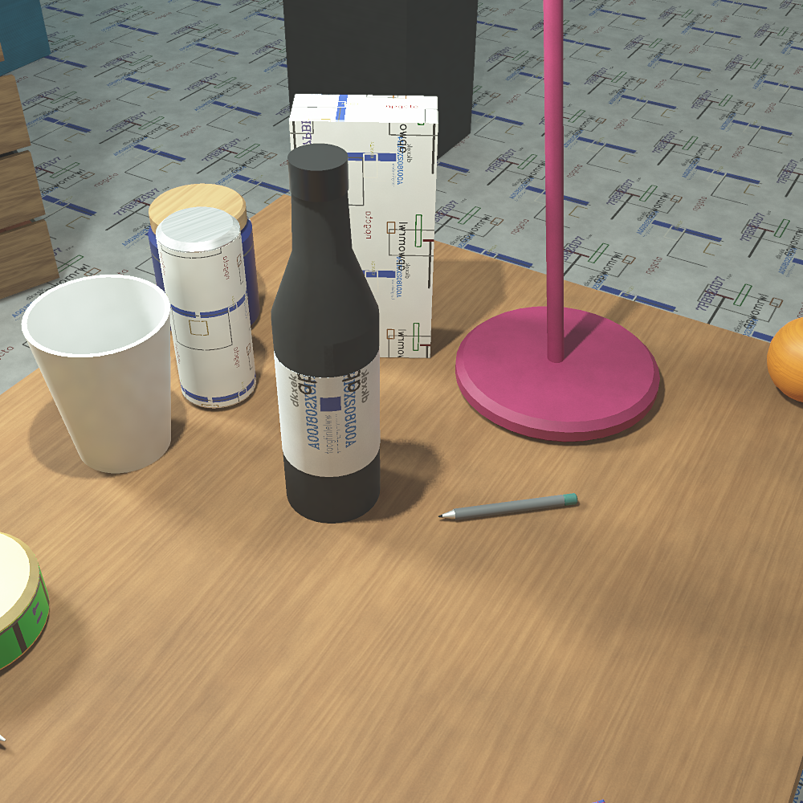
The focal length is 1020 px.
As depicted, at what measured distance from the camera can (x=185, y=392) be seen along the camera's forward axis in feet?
2.322

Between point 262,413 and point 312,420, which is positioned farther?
point 262,413

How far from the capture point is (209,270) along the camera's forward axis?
0.636 m

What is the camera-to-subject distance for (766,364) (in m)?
0.757

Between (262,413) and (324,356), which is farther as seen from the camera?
(262,413)

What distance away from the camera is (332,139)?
2.123 feet

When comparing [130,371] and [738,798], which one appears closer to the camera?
[738,798]

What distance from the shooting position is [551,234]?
67.8 cm

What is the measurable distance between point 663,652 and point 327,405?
23.0 centimetres

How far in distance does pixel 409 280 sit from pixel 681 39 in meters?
2.879

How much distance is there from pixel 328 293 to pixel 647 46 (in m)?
2.977

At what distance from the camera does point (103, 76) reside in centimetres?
296.3

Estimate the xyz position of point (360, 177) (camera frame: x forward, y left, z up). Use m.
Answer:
(0.664, 0.027, 0.146)

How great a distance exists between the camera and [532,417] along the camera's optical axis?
680 millimetres

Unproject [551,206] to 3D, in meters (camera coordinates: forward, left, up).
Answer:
(0.668, -0.099, 0.128)

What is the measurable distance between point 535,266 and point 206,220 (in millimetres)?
1605

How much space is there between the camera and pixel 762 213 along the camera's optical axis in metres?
2.375
